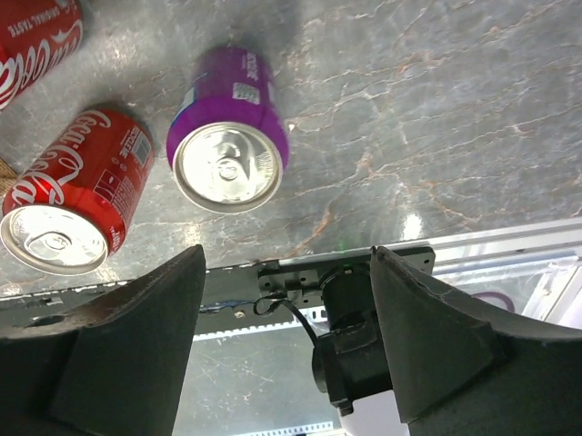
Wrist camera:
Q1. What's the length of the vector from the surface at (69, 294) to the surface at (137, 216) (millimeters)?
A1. 144 mm

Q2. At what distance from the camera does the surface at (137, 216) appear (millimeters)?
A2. 332 mm

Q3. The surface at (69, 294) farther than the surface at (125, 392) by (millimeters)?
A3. 311 mm

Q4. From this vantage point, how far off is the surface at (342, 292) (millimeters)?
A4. 372 mm

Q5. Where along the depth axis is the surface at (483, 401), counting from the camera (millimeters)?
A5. 66 mm

